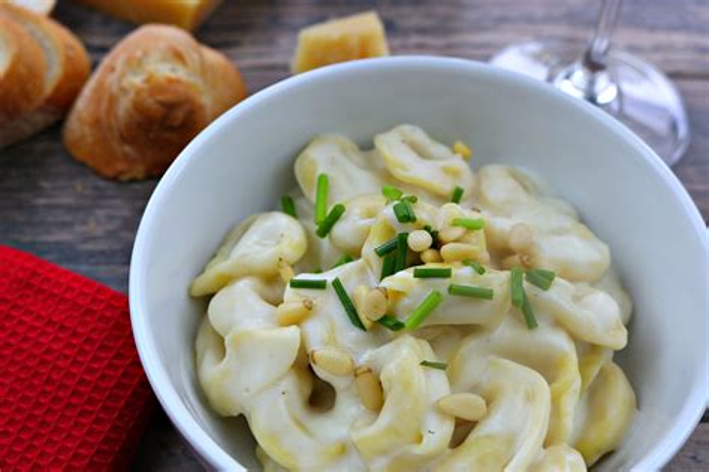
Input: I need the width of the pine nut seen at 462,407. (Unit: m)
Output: Approx. 0.006 metres.
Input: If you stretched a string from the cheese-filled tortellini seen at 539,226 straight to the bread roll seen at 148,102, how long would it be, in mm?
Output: Approx. 135 millimetres.
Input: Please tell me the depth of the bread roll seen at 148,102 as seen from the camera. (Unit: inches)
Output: Approx. 17.5 inches.
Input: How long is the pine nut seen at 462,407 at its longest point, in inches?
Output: Approx. 0.5 inches.
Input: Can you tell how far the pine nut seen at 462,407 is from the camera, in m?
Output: Approx. 0.339 metres.
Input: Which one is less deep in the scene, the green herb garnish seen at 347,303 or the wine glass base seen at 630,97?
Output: The green herb garnish.
